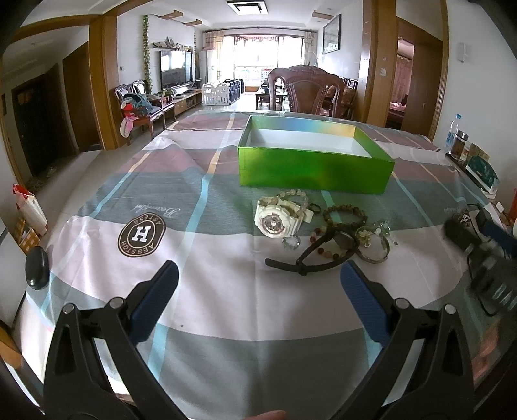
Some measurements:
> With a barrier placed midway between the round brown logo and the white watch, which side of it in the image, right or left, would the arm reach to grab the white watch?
Right
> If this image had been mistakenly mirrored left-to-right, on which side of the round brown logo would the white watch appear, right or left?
Left
